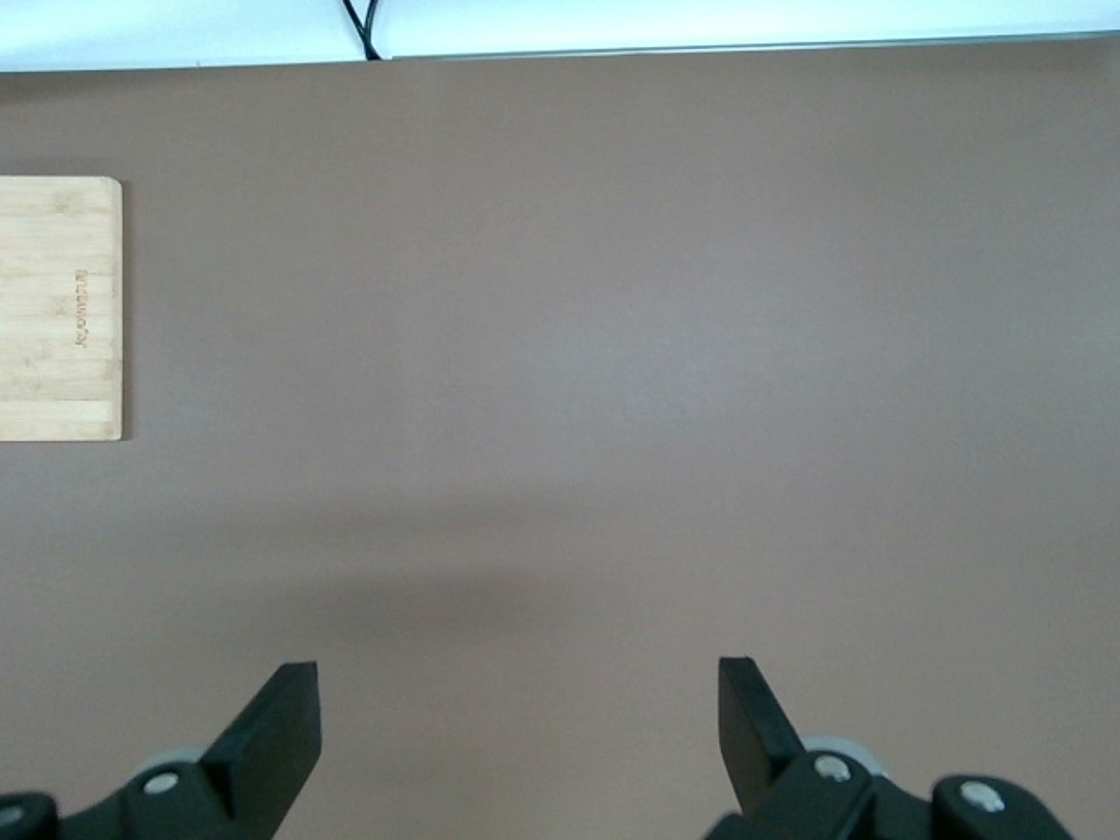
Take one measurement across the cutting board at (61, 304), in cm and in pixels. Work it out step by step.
Actual size ≈ 23.8 cm
Endpoints: (61, 177), (61, 440)
Size in the image = 440 − 177 = 263 px
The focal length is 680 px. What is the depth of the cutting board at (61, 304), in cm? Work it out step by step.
Distance from the camera = focal length × actual size / size in the image = 680 × 23.8 / 263 = 61.5 cm
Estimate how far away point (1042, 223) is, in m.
0.62
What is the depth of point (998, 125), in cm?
62.0
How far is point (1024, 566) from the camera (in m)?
0.62
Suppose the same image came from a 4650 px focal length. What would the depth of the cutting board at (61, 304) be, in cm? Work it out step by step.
Distance from the camera = focal length × actual size / size in the image = 4650 × 23.8 / 263 = 420.8 cm
